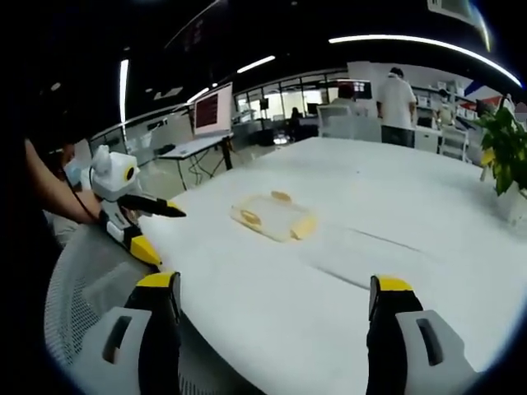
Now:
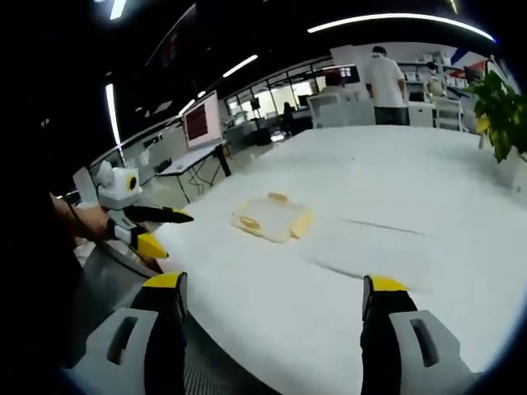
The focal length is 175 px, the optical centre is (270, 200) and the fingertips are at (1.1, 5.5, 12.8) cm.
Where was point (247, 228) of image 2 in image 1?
[247, 223]
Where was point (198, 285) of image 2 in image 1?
[191, 278]
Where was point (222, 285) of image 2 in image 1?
[216, 280]
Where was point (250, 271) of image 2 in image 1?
[248, 267]
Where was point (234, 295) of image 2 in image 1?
[228, 292]
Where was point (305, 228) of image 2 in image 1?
[308, 232]
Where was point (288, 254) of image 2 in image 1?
[289, 254]
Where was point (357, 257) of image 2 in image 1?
[360, 265]
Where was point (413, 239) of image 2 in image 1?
[414, 255]
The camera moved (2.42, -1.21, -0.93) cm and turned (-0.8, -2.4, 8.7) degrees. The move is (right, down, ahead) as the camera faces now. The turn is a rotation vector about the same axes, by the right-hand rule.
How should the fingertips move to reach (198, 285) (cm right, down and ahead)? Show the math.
Match in image 1: (191, 278)
Lens distortion: too large to triangulate
Depth ≈ 27.3 cm
Right of the camera ≈ -13.0 cm
Down from the camera ≈ 15.4 cm
Offset = (right, down, depth) - fingertips = (-13.0, 15.4, 27.3) - (1.1, 5.5, 12.8) = (-14.1, 9.9, 14.5) cm
Is that point where the fingertips would close? no
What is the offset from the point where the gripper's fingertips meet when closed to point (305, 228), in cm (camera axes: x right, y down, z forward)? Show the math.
Match in image 1: (308, 232)
Lens distortion: small
With the camera's turn undone = (308, 232) rotated by (0.8, 2.4, -8.7) degrees = (320, 223)
Shift in x = 320 - 305 = 15 px
Pixels from centre = 320 - 270 = 50 px
Depth = (focal length · move right - pixels from centre · move ahead) / shift = (175 · 2.42 - 50 · (-0.93)) / 15 = (423.5 - (-46.5)) / 15 = 470 / 15 = 31.3 cm
Right of the camera ≈ 6.5 cm
Down from the camera ≈ 5.2 cm
Offset = (right, down, depth) - fingertips = (6.5, 5.2, 31.3) - (1.1, 5.5, 12.8) = (5.4, -0.3, 18.5) cm
Is that point where the fingertips would close? no
